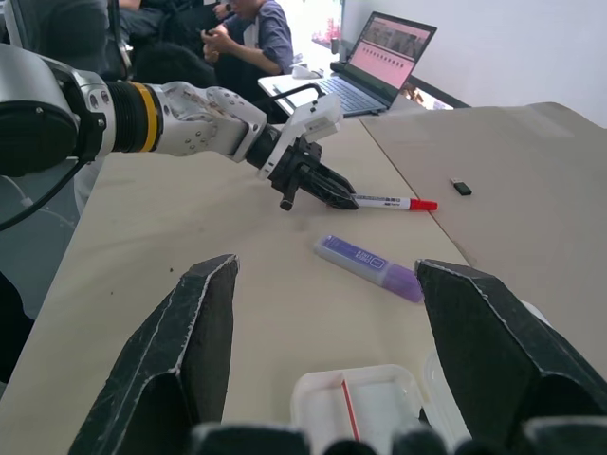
Of the spot at (25, 91) and the spot at (111, 169), which has the smaller depth? the spot at (25, 91)
Of the spot at (379, 392) and the spot at (372, 311), which has the smaller depth? the spot at (379, 392)
Of the spot at (379, 209) and the spot at (50, 136), which has the smaller depth? the spot at (50, 136)
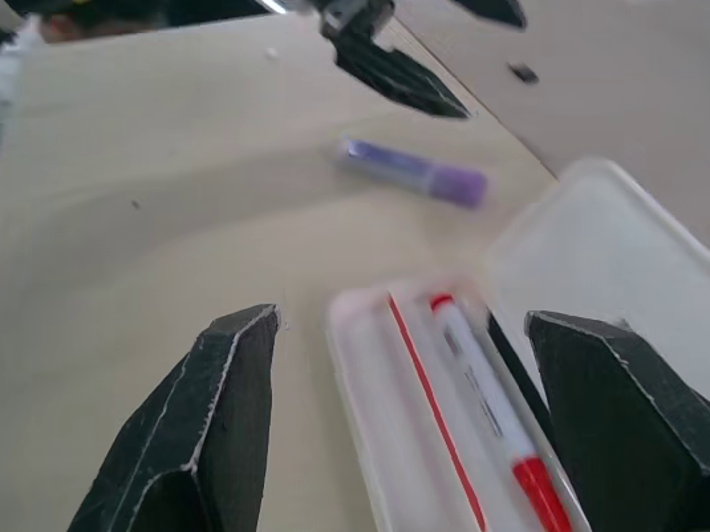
Of the spot at (607, 195) and the spot at (252, 396), which has the smaller depth? the spot at (252, 396)
Of the spot at (328, 402) and the spot at (595, 377), which has the smaller depth? the spot at (595, 377)
